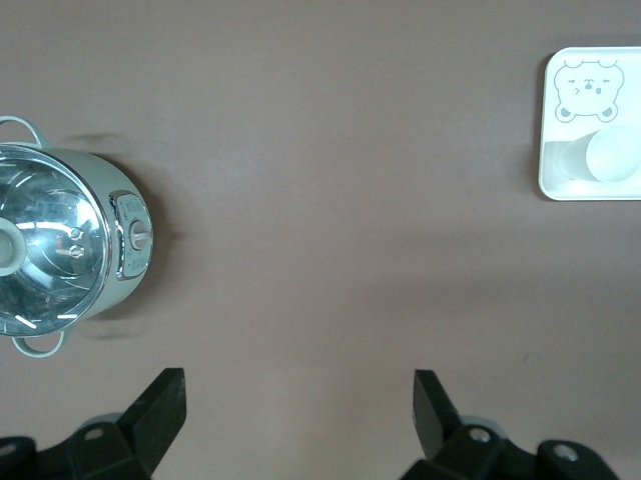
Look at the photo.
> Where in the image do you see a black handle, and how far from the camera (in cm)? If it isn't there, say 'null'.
null
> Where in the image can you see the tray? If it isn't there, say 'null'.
(561,175)
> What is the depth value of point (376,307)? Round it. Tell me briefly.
62 centimetres or so.
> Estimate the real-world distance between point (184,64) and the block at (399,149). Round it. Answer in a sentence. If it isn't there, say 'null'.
null
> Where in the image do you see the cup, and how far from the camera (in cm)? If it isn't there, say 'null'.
(613,155), 50 centimetres
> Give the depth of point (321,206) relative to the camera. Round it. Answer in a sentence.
The depth is 60 centimetres.
